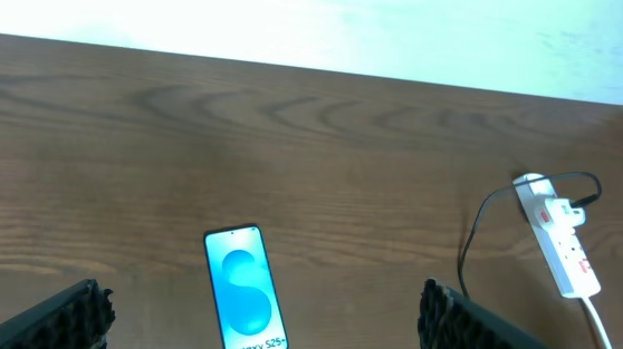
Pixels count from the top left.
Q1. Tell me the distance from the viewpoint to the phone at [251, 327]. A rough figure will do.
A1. 424 mm

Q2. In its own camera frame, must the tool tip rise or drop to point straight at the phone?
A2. down

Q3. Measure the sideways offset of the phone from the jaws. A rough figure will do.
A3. left by 20 mm

